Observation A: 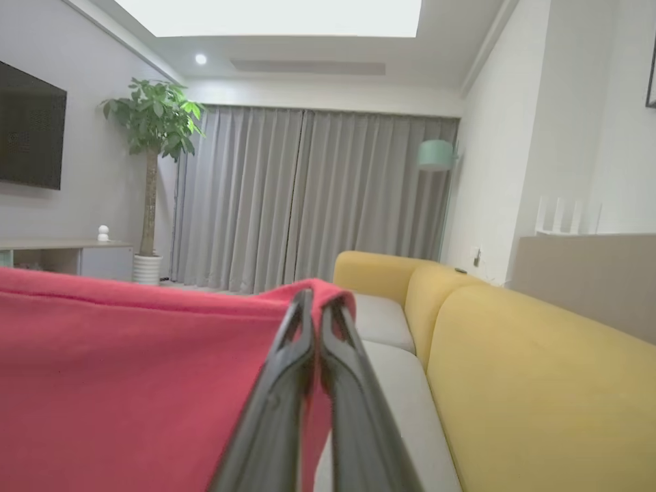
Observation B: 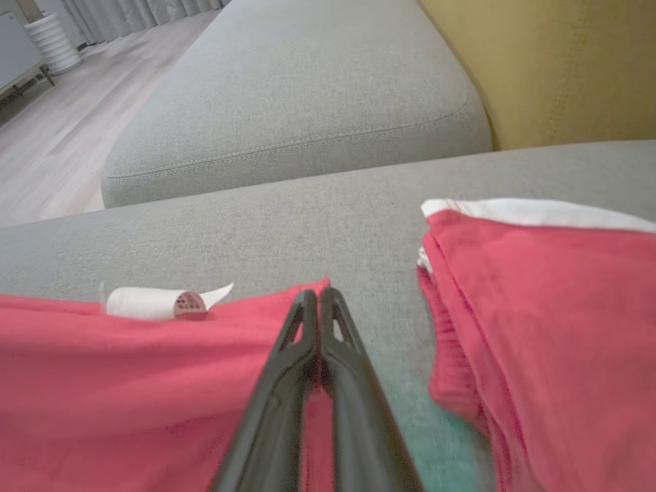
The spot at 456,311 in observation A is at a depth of 3.6 feet.
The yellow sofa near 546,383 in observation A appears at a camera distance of 1.6 feet.
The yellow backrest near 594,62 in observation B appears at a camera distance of 1.0 feet.
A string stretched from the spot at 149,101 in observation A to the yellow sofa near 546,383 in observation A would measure 11.1 feet.
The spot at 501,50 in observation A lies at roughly 7.4 feet from the camera.
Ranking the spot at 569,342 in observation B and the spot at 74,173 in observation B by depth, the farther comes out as the spot at 74,173 in observation B.
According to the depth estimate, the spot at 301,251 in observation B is 0.7 feet from the camera.
